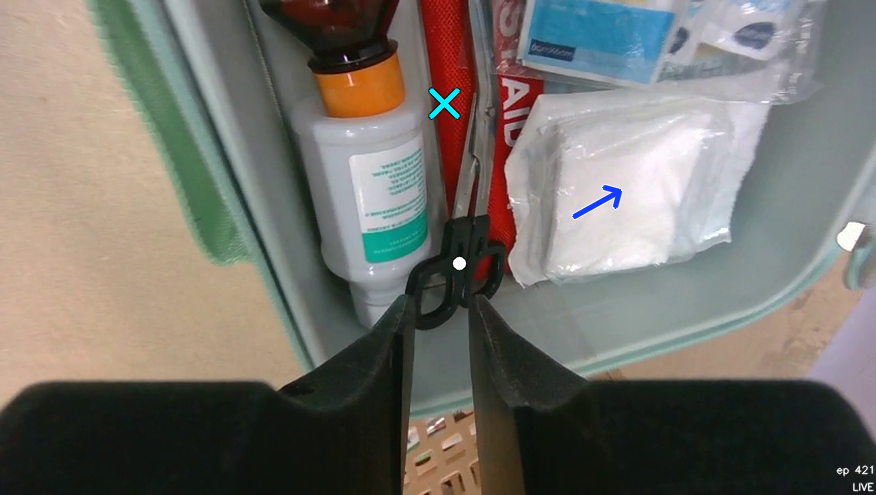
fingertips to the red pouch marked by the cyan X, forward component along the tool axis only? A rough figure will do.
3 in along the approach axis.
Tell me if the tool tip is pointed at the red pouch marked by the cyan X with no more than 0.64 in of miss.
no
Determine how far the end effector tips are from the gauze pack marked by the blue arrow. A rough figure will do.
The fingertips are 4 in from the gauze pack marked by the blue arrow.
